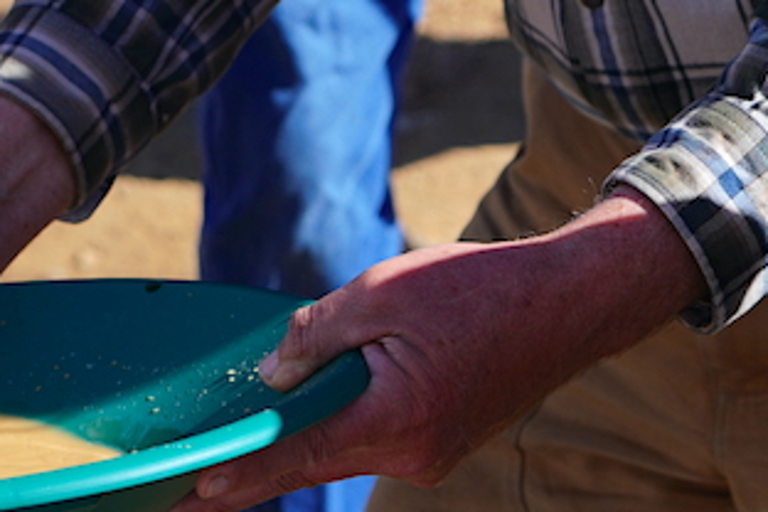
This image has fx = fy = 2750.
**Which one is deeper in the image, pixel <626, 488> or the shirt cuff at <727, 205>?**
Pixel <626, 488>.

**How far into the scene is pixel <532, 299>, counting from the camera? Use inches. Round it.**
47 inches.

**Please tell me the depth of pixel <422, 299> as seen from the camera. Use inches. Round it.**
47 inches.

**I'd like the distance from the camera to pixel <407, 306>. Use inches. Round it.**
47 inches.

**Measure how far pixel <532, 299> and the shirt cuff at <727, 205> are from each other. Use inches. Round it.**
4 inches.

